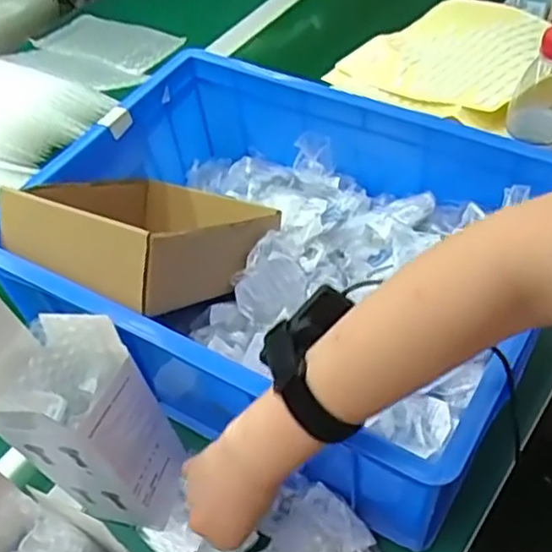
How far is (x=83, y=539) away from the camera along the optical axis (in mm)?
416

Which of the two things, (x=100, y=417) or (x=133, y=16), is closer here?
(x=100, y=417)

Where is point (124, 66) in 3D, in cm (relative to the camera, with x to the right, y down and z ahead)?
(-22.8, -31.5, 103.2)

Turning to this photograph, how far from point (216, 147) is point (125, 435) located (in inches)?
17.37

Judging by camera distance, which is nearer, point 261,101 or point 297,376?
point 297,376

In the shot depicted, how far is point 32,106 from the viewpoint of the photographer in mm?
862

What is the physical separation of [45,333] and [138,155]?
302mm

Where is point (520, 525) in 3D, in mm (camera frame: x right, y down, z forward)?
(484, 494, 1278)

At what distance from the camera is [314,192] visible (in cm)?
74.8

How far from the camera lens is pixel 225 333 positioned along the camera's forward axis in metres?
0.614

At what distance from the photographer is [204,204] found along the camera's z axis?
2.389 feet

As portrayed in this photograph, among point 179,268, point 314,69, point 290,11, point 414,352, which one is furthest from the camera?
point 314,69

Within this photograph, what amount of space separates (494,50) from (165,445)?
0.586 m

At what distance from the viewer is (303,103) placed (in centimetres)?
70.6

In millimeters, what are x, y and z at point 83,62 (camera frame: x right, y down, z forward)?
(-289, -321, 1030)

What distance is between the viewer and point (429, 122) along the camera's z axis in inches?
25.40

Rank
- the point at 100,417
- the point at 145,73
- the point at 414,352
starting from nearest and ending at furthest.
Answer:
the point at 414,352 < the point at 100,417 < the point at 145,73

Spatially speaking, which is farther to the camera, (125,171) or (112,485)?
(125,171)

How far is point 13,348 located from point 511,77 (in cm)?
60.1

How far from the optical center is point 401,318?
341 millimetres

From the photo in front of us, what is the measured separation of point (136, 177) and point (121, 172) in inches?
0.81

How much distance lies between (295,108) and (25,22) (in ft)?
2.880

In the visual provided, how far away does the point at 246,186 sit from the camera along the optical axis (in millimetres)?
750
